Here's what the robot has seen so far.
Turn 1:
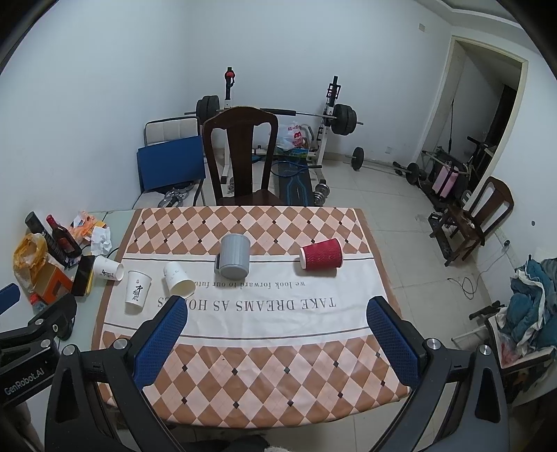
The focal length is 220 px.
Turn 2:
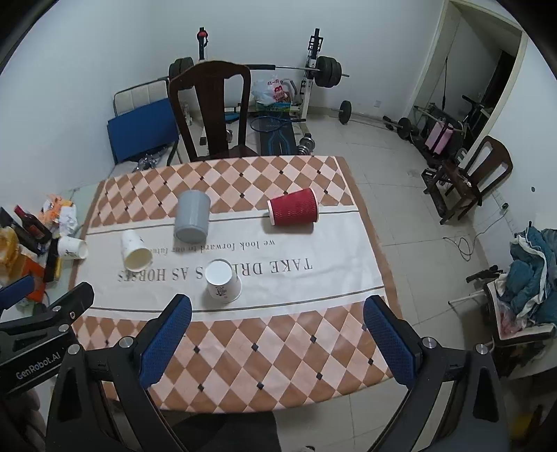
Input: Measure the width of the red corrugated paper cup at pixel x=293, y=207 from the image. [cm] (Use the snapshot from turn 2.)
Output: 8.0 cm.
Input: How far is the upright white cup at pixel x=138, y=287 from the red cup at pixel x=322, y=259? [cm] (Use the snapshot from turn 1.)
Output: 51.4 cm.
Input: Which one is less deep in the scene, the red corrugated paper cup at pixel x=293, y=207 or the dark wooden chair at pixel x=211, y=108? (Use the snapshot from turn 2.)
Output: The red corrugated paper cup.
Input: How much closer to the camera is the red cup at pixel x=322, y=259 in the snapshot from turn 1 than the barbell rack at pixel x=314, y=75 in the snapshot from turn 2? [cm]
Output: 99.3 cm.
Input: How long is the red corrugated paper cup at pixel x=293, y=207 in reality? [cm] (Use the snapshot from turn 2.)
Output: 11.7 cm.
